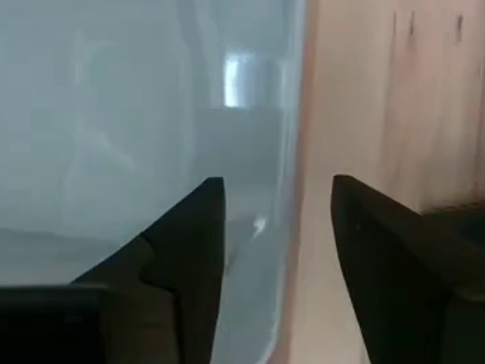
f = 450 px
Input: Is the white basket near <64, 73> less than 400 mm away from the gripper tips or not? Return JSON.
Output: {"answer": true}
